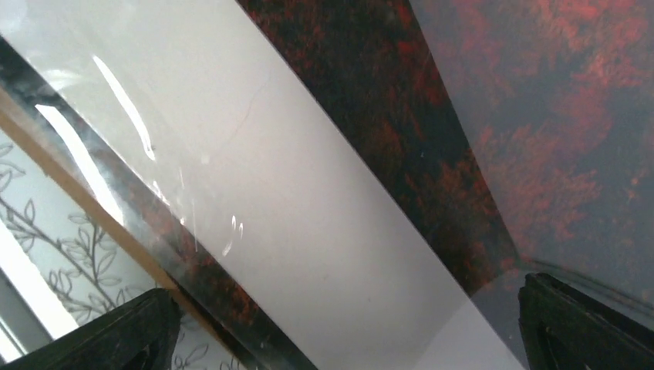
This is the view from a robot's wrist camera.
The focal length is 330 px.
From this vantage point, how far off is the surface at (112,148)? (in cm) 9.4 centimetres
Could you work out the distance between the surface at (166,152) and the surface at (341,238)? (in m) 0.060 metres
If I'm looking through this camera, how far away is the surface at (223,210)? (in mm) 102 millimetres
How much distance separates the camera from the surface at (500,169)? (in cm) 11.0 centimetres
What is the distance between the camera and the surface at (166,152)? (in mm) 98 millimetres
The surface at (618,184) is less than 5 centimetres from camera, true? No
